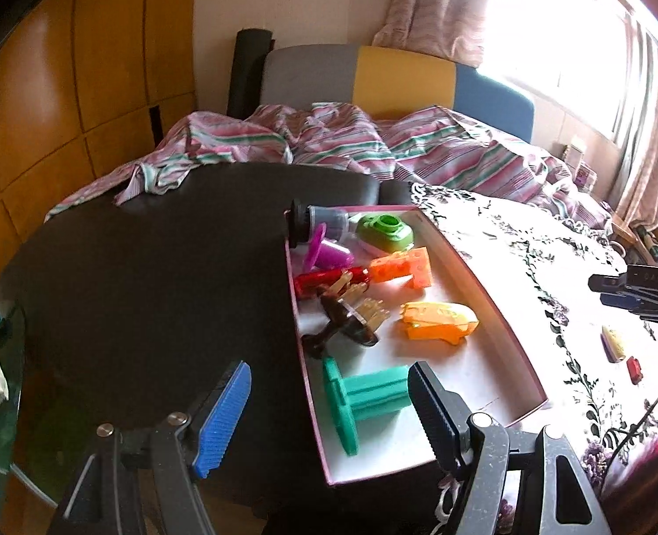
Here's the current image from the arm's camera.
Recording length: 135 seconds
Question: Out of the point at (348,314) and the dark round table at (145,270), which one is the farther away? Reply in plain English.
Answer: Of the point at (348,314) and the dark round table at (145,270), the one with the larger depth is the dark round table.

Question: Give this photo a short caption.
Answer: Colourful plastic items in a bedroom tray

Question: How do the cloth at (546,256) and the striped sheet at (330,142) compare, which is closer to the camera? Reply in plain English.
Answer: Between the striped sheet at (330,142) and the cloth at (546,256), the nearer to the camera turns out to be the cloth.

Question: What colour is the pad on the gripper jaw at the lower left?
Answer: The pad is blue.

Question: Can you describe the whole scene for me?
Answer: A shallow tray holding several colourful plastic objects sits on a dark table, partly on a white cloth with a leafy floral pattern. Black gripper parts reach in from the bottom of the view. Behind the table are a bed with striped bedding, a wooden panelled surface and a bright curtained window.

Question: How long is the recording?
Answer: The recording is 135 seconds long.

